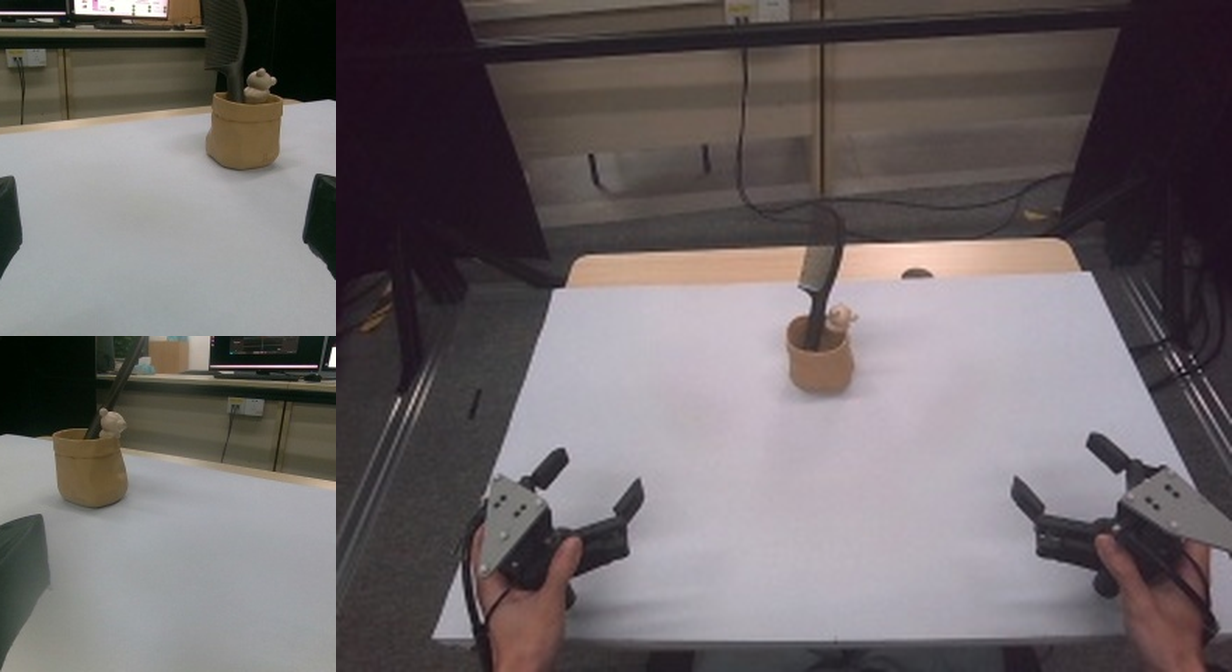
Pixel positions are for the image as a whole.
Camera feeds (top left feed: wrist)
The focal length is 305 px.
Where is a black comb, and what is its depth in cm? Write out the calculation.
Location: (224, 38)
Edges: (206, 51), (245, 51)
Span in the image = 245 - 206 = 39 px
True span ≈ 4.6 cm
Distance from the camera = focal length * true span / span in the image = 305 * 4.6 / 39 = 36.0 cm
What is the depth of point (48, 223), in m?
0.257
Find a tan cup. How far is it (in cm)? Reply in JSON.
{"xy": [244, 132], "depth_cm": 32.7}
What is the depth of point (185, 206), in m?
0.286
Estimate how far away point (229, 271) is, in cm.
21.7
